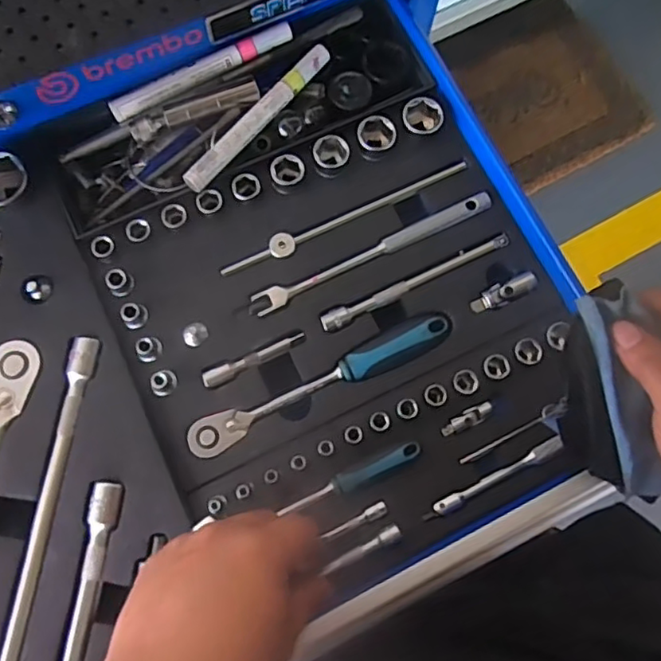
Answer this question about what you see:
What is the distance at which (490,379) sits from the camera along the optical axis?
39.6 cm

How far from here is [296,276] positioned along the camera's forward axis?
415mm

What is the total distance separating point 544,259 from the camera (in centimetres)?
41.3

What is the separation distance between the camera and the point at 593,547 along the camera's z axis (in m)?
0.431

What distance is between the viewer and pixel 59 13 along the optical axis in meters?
0.361

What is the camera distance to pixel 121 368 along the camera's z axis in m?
0.395

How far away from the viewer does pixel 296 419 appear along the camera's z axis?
395mm

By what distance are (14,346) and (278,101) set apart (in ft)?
0.809

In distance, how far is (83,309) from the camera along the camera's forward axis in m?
0.404

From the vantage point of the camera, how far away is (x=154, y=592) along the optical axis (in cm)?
29.2

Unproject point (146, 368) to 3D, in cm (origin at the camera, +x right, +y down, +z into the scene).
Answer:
(-12.2, 2.5, 39.7)

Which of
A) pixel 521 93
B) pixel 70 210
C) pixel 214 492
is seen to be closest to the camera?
pixel 214 492

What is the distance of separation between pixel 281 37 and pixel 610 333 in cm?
30.8

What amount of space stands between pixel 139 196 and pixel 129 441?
17.3 centimetres

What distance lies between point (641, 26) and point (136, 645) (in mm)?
2035

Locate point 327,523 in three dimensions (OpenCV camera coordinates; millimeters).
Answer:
(-2, 121, 373)

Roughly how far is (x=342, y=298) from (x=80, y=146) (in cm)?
22.0

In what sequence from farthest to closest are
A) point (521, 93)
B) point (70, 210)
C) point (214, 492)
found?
1. point (521, 93)
2. point (70, 210)
3. point (214, 492)

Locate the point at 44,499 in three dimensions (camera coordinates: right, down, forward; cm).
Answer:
(-18.1, 10.7, 37.8)

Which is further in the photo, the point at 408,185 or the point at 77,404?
the point at 408,185

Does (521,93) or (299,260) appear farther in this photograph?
(521,93)

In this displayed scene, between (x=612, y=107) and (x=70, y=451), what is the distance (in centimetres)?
143.0
